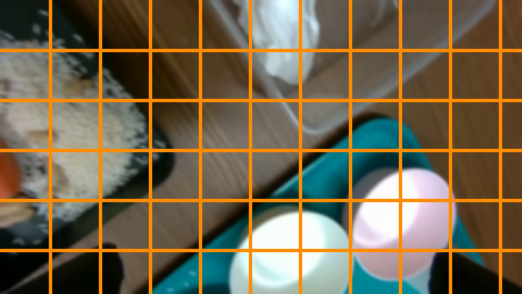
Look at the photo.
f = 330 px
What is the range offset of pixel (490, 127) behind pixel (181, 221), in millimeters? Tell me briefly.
About 59 millimetres further away.
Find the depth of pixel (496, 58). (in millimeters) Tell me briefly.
Pixel (496, 58) sits about 354 millimetres away.
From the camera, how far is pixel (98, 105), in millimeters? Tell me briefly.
I'd say 270 millimetres.
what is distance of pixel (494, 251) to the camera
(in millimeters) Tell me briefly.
Pixel (494, 251) sits about 423 millimetres away.
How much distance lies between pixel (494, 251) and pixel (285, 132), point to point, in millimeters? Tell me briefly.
Straight line: 350 millimetres.
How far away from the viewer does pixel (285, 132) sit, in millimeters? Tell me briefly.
I'd estimate 318 millimetres.
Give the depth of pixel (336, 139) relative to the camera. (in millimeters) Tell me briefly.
Pixel (336, 139) sits about 334 millimetres away.
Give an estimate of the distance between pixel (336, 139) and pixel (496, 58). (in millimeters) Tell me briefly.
About 213 millimetres, straight-line.
